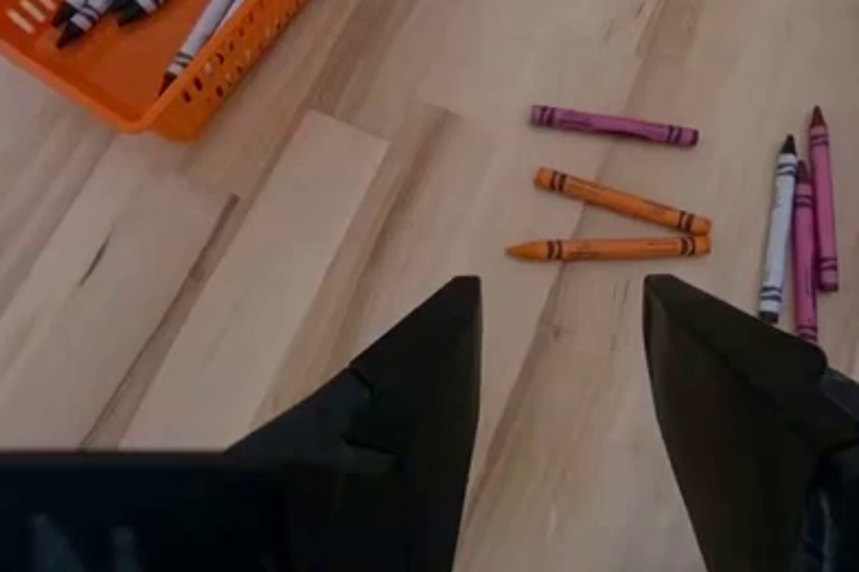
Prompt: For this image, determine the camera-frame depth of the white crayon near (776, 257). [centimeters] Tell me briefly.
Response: About 32.1cm from the camera.

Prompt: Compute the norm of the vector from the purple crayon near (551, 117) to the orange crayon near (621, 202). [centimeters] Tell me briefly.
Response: Looks like 5.1cm.

